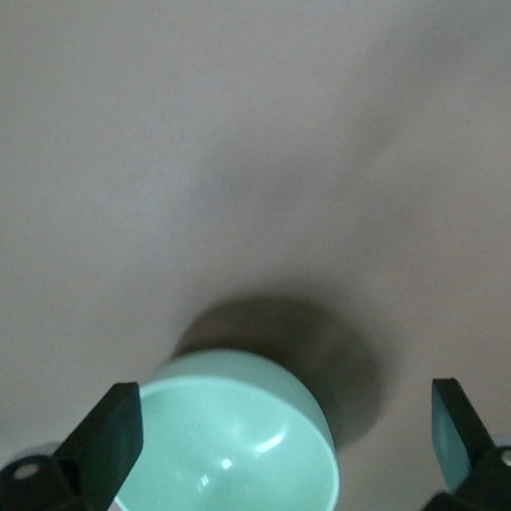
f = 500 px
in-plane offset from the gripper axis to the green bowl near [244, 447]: 4 cm left; 11 cm down
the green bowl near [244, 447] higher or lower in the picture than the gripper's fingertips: lower
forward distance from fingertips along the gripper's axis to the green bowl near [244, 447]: 13 cm
